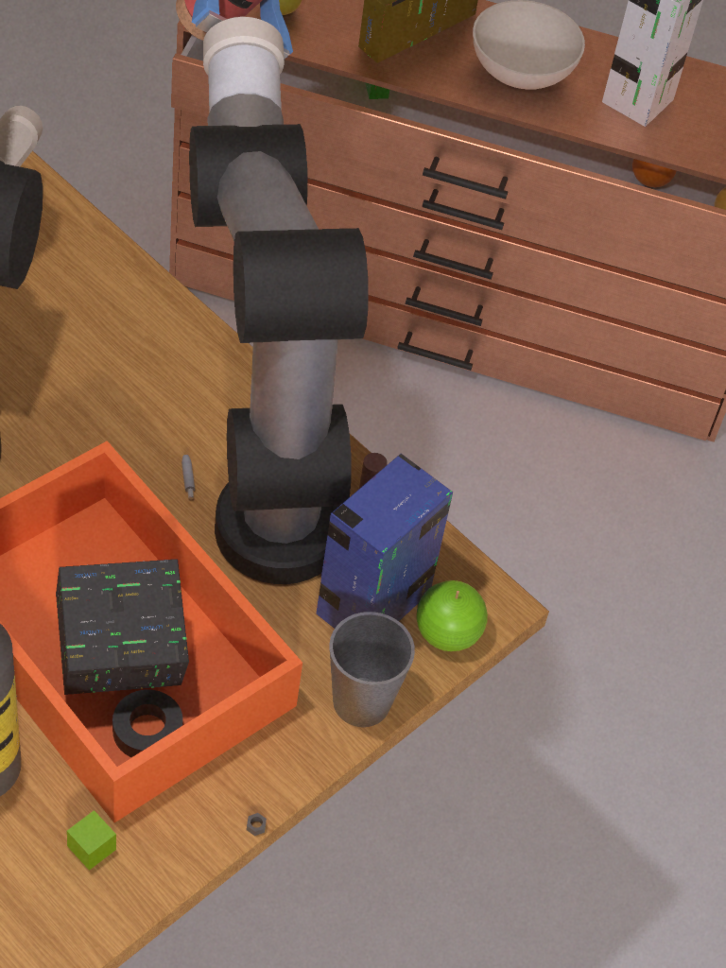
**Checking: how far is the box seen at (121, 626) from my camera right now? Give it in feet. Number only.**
5.6

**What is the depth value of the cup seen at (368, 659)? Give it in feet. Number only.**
5.9

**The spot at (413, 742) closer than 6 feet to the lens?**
no

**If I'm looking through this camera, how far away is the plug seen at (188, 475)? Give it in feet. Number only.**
6.3

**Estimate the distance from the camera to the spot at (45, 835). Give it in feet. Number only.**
5.6

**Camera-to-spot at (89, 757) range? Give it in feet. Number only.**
5.5

